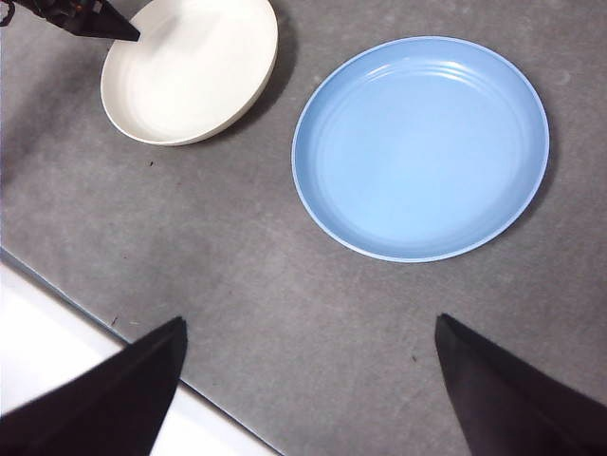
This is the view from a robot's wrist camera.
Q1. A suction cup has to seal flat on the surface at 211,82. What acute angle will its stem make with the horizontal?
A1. 89°

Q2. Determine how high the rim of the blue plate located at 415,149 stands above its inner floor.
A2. 2.0 cm

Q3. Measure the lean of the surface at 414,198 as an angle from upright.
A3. 89°

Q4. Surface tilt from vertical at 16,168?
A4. 90°

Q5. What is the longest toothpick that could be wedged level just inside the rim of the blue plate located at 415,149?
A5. 18.2 cm

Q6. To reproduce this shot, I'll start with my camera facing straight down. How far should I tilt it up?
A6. 25°

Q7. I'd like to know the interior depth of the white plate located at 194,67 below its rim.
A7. 2.1 cm

